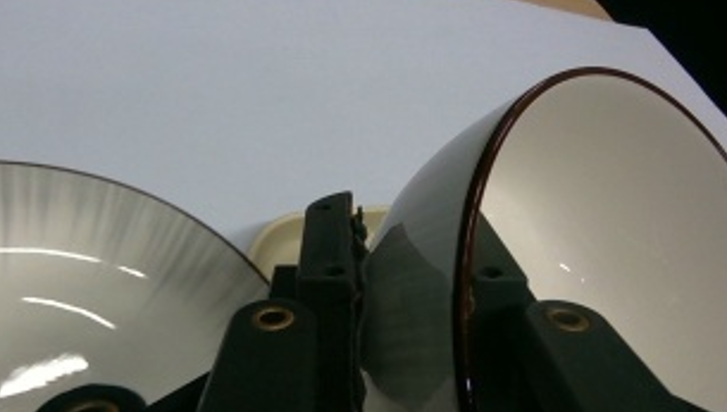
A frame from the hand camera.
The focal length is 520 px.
Which is the closer of the two, the spot at pixel (129, 263) or the spot at pixel (282, 110)?
the spot at pixel (129, 263)
Which is the closer of the two, the spot at pixel (659, 72) or the bowl near (623, 258)?
the bowl near (623, 258)
Which is the closer of the two, the spot at pixel (70, 3) or the spot at pixel (430, 72)?
the spot at pixel (70, 3)
